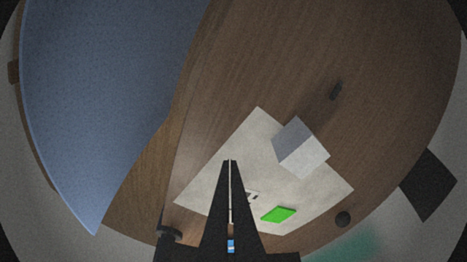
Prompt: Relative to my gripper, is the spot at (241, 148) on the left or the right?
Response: right

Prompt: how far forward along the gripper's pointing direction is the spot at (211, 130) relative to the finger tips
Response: around 0.116m

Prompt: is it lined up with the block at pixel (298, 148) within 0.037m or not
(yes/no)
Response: no

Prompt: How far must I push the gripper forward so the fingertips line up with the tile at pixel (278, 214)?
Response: around 0.116m

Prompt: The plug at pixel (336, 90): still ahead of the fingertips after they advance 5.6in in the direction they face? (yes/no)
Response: no

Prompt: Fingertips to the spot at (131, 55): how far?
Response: around 0.443m

